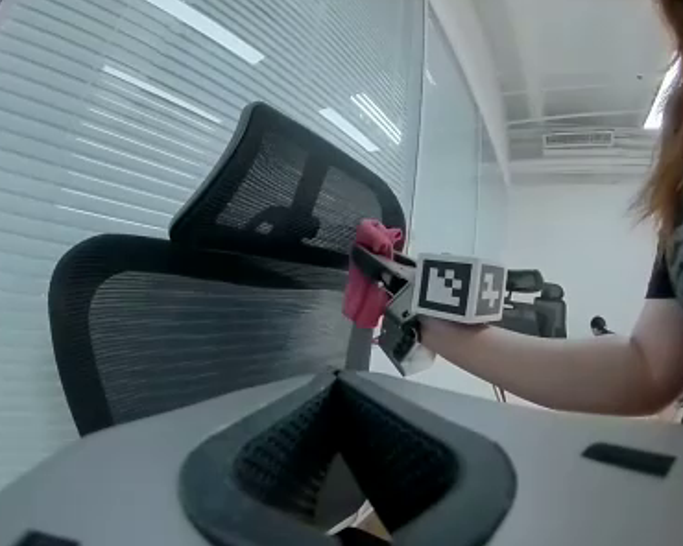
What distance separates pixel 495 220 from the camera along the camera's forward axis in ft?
8.703

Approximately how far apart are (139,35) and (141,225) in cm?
28.4

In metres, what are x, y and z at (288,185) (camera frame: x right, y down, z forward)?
(-0.063, -0.105, 0.319)

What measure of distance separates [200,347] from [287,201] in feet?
0.697

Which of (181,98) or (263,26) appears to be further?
(263,26)

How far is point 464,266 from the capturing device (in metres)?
0.259

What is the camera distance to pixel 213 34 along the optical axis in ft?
1.121

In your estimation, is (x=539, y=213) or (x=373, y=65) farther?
(x=539, y=213)

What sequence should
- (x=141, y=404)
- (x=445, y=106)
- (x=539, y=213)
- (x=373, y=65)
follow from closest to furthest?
(x=141, y=404), (x=373, y=65), (x=445, y=106), (x=539, y=213)

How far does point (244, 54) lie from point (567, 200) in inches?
168.74

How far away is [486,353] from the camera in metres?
0.284

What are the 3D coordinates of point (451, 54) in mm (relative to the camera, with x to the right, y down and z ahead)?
(680, -1281, 1292)

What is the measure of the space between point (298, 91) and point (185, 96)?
26.3cm

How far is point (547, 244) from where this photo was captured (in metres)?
3.272

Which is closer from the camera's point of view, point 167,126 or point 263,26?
point 167,126

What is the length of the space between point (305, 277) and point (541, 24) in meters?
3.192

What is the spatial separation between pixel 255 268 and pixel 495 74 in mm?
3561

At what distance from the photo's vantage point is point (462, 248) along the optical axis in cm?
158.6

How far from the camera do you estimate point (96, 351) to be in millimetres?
220

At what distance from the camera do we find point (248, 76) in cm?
41.7

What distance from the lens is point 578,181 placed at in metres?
3.028

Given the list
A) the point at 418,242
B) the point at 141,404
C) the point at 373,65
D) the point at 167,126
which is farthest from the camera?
the point at 418,242

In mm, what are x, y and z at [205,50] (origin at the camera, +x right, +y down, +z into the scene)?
(-227, -364, 342)
